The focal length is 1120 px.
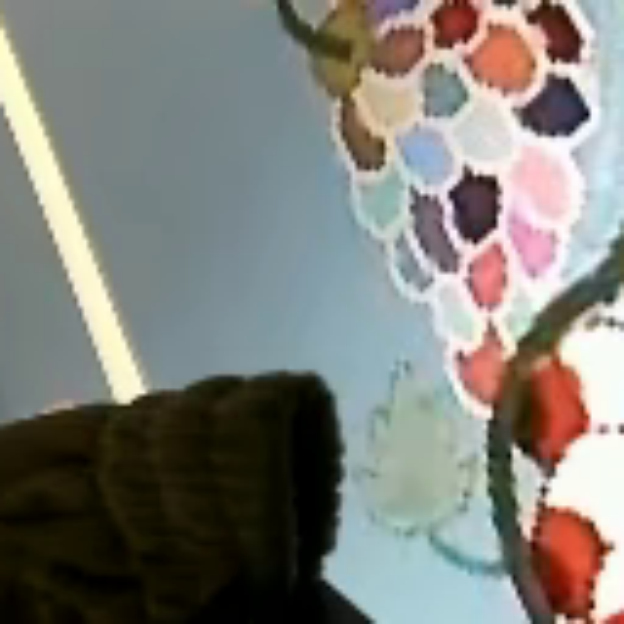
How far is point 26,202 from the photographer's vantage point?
385 mm

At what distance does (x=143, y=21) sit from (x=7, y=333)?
124 millimetres

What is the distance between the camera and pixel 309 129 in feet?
0.94

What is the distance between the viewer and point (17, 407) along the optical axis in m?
0.39

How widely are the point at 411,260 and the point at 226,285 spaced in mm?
66

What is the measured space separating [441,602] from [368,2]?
0.14m

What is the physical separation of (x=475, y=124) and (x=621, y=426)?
7.3cm

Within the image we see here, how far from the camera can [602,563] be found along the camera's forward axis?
0.739 ft

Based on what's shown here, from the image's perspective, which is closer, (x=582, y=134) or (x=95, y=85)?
(x=582, y=134)

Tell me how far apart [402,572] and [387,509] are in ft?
0.05

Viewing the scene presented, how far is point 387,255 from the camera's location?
268 mm

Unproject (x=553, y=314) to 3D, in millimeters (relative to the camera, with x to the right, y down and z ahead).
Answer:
(50, 1, 235)

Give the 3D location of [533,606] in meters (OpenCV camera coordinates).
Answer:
(0.047, 0.063, 0.236)

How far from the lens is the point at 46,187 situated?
14.81 inches

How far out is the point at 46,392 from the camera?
376mm

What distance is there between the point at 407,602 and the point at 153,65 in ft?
0.56

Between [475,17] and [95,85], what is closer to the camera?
[475,17]

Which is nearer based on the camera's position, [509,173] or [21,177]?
[509,173]

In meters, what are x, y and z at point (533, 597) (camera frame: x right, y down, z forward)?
(0.047, 0.061, 0.236)

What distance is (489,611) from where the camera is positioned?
244mm

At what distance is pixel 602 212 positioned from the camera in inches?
8.97
